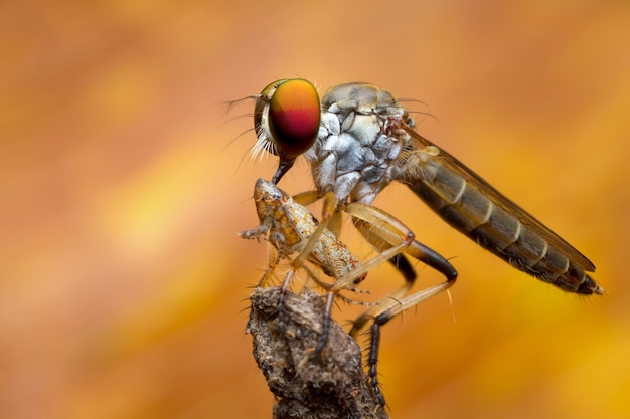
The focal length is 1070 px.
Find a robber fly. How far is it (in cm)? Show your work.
Pixel: (402, 155)
Opposite edges: (260, 94), (601, 287)
Span in the image = √((601 - 260)² + (287 - 94)²) = 392 px
Physical span ≈ 1.5 cm
Distance from the camera = focal length · physical span / span in the image = 1070 · 1.5 / 392 = 4.1 cm
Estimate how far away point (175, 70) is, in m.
0.052
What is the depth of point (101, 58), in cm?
5.2
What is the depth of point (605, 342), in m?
0.044
